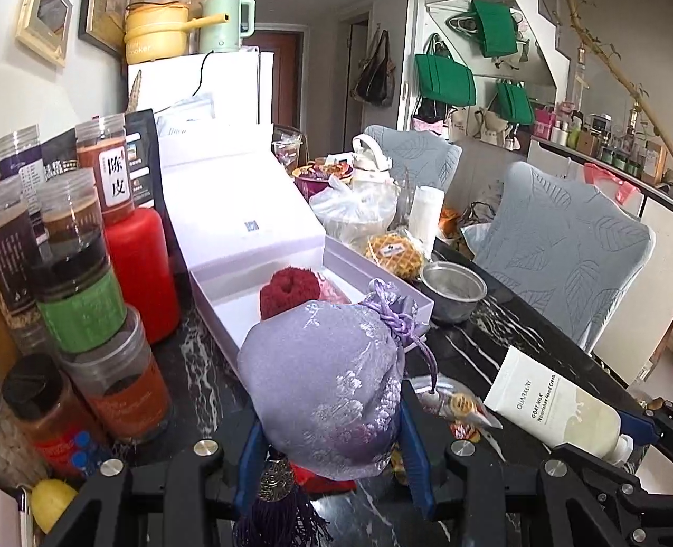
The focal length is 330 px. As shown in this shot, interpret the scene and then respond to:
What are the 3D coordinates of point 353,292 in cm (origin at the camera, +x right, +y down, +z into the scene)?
(2.6, 2.8, 47.5)

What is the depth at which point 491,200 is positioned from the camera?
2046mm

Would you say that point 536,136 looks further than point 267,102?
Yes

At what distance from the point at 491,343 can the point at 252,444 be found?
399mm

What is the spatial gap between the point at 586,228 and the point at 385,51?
214.3 centimetres

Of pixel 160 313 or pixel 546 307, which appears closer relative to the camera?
pixel 160 313

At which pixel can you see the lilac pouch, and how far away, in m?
(327, 388), 0.091 m

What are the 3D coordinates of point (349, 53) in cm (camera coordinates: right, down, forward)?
(14.4, -226.1, 276.6)

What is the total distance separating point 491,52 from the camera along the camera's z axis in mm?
1784

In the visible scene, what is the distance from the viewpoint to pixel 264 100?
3.412ft

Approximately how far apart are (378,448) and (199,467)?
5.3 centimetres

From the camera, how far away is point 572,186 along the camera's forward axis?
2.127 feet

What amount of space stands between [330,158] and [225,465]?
2.853 feet

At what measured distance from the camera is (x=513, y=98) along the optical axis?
2.00 meters

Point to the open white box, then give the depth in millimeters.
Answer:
(232, 308), 424 millimeters

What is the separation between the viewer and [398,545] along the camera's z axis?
7.11 inches

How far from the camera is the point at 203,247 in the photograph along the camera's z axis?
0.42 metres

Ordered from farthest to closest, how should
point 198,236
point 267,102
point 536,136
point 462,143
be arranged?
point 462,143 > point 536,136 > point 267,102 > point 198,236

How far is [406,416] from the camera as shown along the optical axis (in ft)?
0.30
